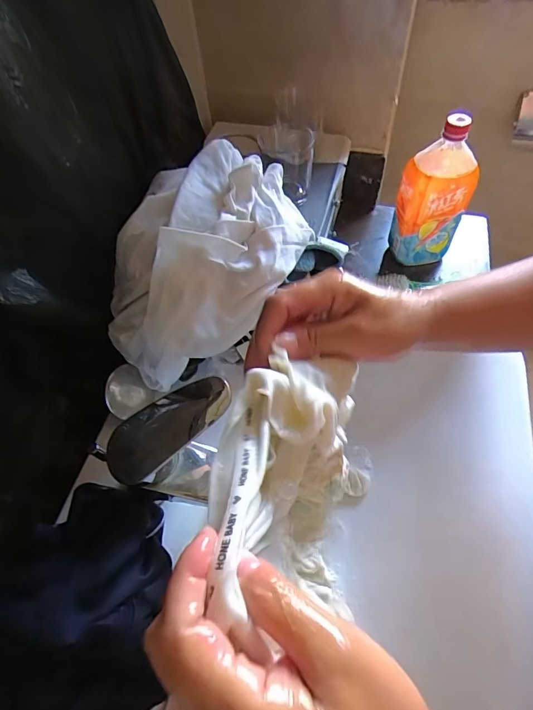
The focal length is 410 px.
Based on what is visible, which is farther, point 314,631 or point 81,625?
point 81,625

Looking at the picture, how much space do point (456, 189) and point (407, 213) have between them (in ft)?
0.232

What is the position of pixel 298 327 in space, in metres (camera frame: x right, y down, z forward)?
(0.020, -0.017, 0.255)

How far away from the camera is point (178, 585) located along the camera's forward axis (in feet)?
0.514

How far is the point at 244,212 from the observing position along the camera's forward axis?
388mm

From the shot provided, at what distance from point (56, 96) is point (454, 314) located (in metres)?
0.328

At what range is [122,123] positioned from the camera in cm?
42.4

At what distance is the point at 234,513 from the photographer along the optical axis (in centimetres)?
18.2

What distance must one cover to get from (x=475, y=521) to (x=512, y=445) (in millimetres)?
102

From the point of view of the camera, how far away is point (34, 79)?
10.67 inches

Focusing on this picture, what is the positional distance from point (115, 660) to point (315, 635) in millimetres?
192

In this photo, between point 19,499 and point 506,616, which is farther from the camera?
point 506,616

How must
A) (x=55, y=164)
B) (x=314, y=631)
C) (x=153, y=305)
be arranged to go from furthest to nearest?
1. (x=153, y=305)
2. (x=55, y=164)
3. (x=314, y=631)

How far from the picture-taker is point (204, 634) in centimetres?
14.6

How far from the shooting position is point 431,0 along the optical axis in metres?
0.805

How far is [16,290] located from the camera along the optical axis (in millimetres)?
308

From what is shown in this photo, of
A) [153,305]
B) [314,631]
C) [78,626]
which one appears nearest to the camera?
[314,631]

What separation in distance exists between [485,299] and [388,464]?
0.294 m

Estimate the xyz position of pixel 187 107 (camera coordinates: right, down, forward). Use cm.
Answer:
(-11.3, -35.5, 58.5)

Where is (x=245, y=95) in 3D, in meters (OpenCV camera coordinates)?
(-0.041, -0.490, 0.769)

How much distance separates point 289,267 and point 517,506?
385mm

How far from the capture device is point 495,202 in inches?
47.66
